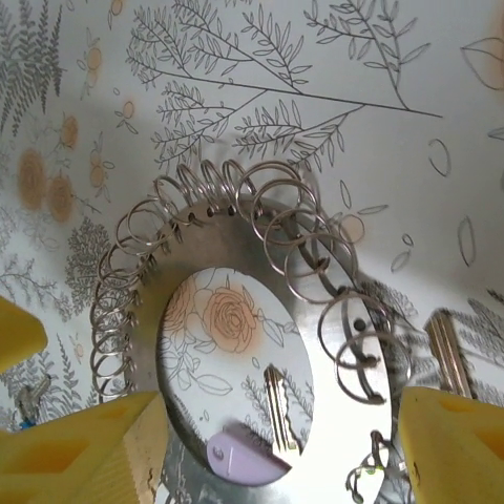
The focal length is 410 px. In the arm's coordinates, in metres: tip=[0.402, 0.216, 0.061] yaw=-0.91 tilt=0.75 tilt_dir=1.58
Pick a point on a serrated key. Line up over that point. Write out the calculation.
Serrated key: at (286, 445)
Going straight down, the gripper lands at: (367, 361)
Offset right in the image ~ -0.034 m
Offset up in the image ~ -0.038 m
Image right, in the arm's axes = (cos(yaw), sin(yaw)) = (cos(-0.91), sin(-0.91)) = (0.614, -0.790)
Image up, in the arm's axes = (-sin(yaw), cos(yaw)) = (0.790, 0.614)
Move = offset right * image right + offset up * image up = -0.034 * (0.614, -0.790) + (-0.038) * (0.790, 0.614) = (-0.051, 0.004) m
Goal = tip + move = (0.402, 0.216) + (-0.051, 0.004) = (0.351, 0.220) m
Length of the move = sqrt((-0.051)**2 + 0.004**2) = 0.051 m
Lined up before the move (within 0.02 m)? 0.051 >= 0.02, so no
